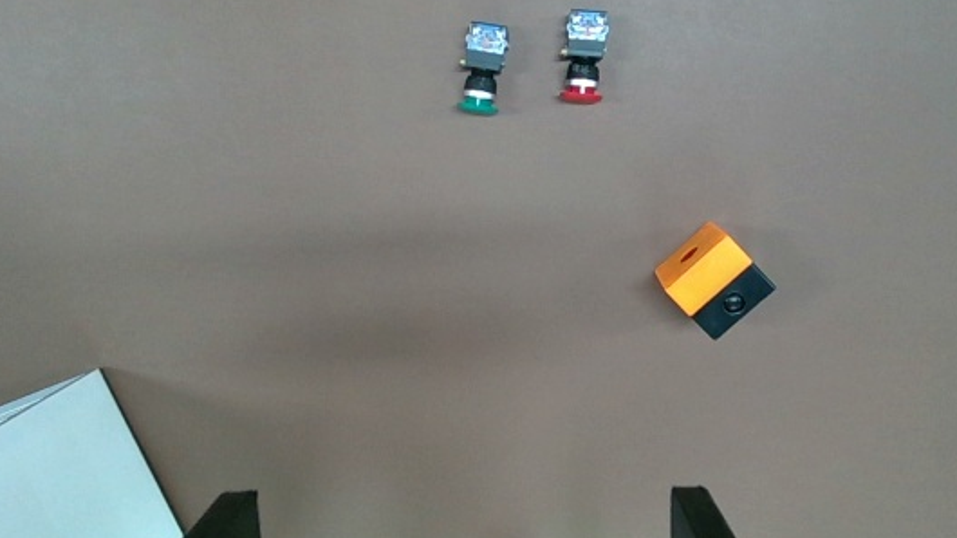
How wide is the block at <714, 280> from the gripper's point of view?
86 mm
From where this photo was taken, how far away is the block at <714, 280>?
597 mm
